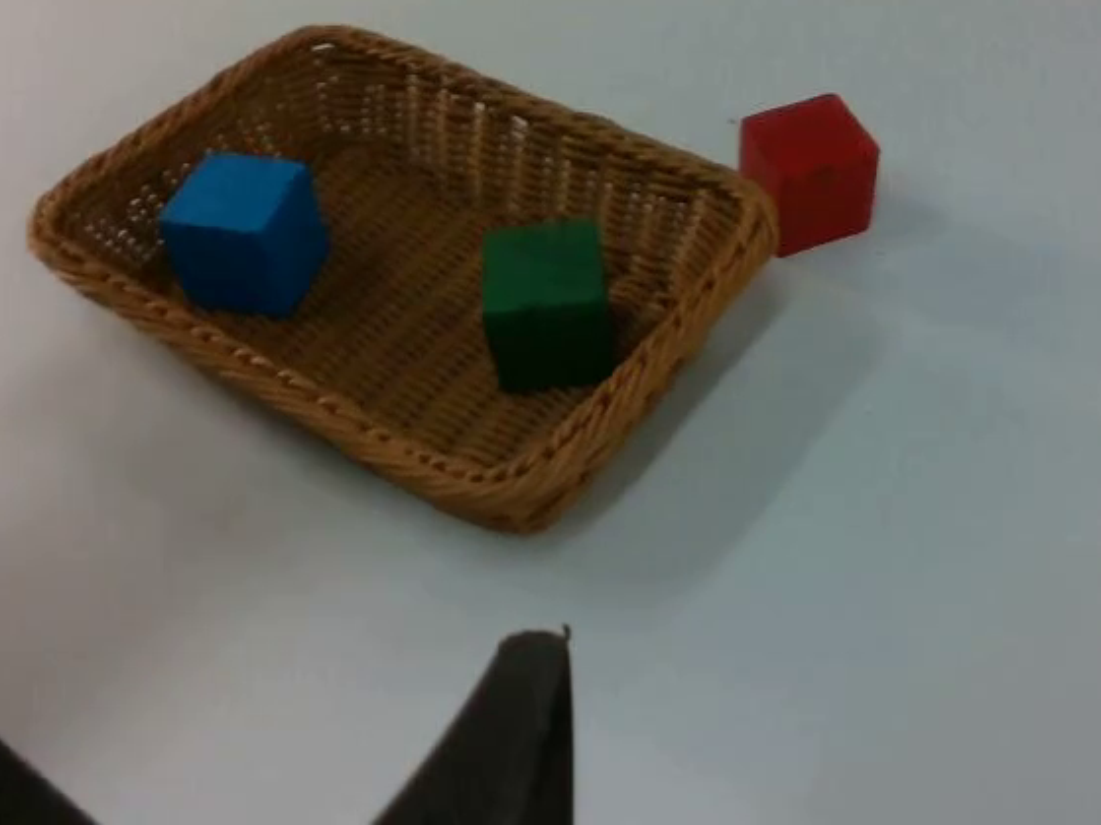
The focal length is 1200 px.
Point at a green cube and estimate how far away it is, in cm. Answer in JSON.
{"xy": [548, 314], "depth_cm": 46.7}
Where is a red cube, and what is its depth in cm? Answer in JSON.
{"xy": [806, 150], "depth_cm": 53.7}
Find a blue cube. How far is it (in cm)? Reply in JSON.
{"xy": [241, 225], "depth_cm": 51.1}
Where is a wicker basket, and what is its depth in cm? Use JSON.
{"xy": [430, 154], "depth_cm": 59.3}
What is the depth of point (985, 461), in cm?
47.9
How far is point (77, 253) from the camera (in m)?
0.501
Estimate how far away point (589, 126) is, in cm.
53.6
